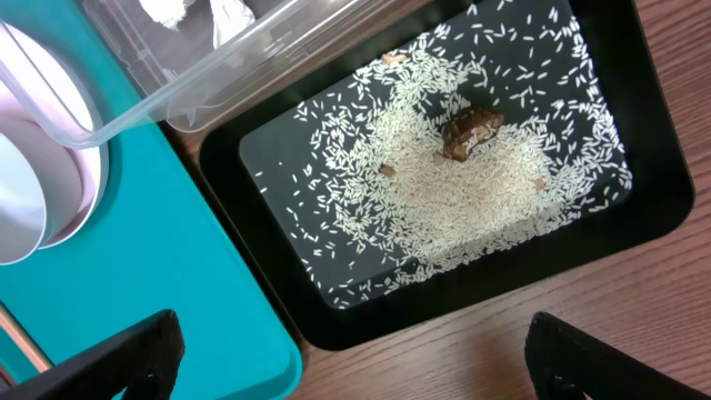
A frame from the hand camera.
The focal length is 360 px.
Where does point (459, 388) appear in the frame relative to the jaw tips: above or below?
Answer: below
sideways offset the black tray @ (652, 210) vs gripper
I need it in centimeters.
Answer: 19.7 cm to the right
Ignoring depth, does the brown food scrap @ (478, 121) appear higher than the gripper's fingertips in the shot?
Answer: yes
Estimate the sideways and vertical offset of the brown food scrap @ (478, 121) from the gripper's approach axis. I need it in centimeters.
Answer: 7.8 cm to the right / 2.1 cm up
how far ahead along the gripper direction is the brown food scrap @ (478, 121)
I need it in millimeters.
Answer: 156 mm
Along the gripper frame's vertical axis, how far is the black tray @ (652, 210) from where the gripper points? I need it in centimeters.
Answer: 3.4 cm down
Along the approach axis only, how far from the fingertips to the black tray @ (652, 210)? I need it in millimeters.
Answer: 140 mm
